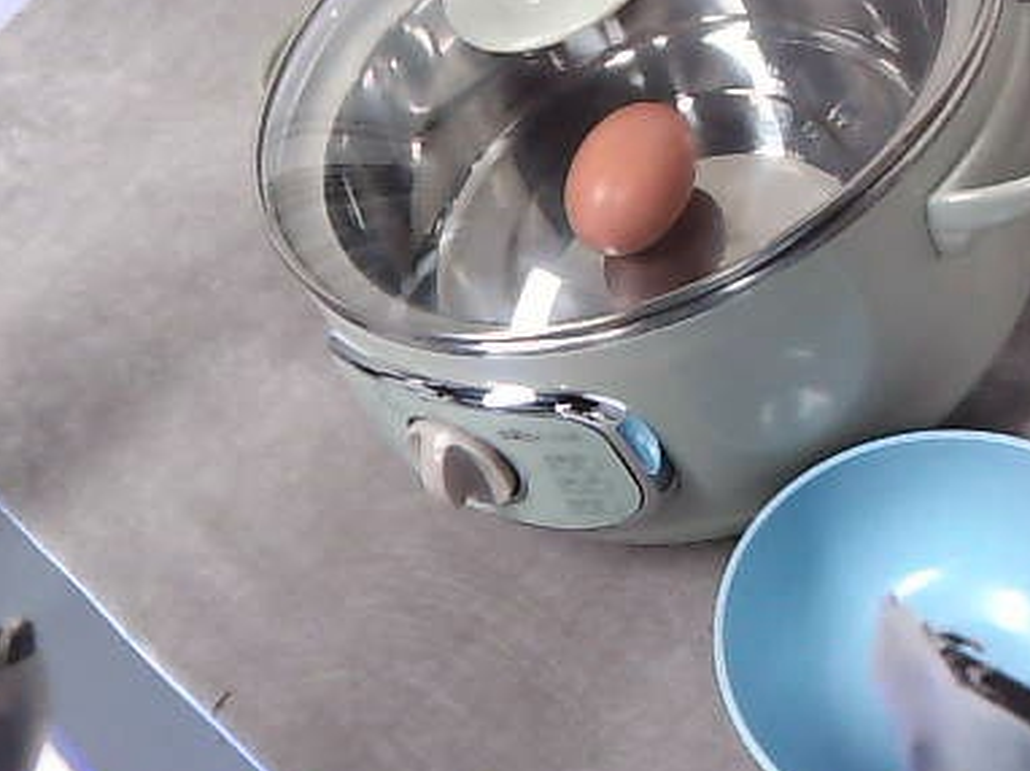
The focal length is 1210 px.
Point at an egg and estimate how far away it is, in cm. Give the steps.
Position in the image: (629, 179)
Endpoints: (629, 106), (629, 254)
Size in the image = 254 - 106 = 148 px
Real size ~ 5.1 cm
Distance = focal length * real size / size in the image = 1210 * 5.1 / 148 = 41.7 cm
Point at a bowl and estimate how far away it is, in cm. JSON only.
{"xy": [1001, 537], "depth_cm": 36.0}
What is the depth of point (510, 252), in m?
0.474
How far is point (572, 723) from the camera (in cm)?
41.1
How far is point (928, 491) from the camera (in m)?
0.362
